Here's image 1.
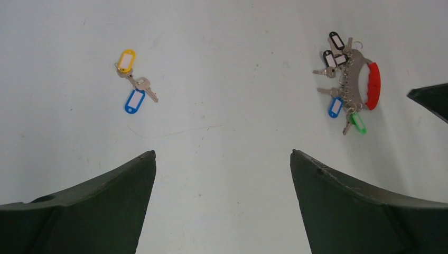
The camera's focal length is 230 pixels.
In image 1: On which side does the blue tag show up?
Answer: right
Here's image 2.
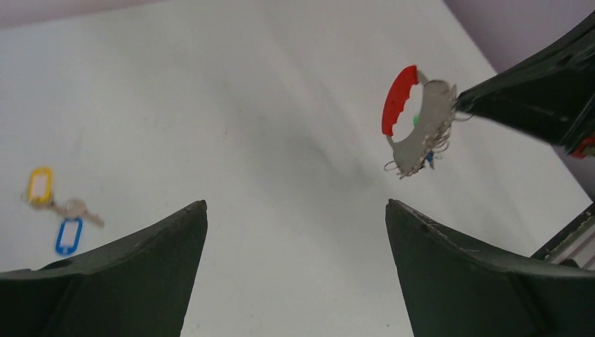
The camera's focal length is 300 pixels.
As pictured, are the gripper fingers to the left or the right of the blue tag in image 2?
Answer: right
